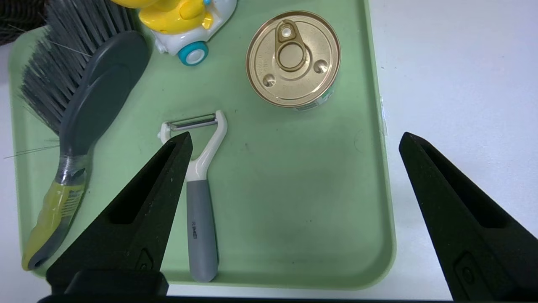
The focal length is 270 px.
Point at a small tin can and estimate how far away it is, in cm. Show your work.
Position in the image: (294, 47)
Edges: (248, 48), (338, 69)
Apparent size = √((338 - 248)² + (69 - 48)²) = 92 px
Physical size ≈ 6.5 cm
Distance = focal length × physical size / apparent size = 270 × 6.5 / 92 = 19.1 cm
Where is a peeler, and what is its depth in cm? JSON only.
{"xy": [200, 224], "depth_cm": 23.0}
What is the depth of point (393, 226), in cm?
20.2
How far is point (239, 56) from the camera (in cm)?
24.0
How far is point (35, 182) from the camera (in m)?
0.307
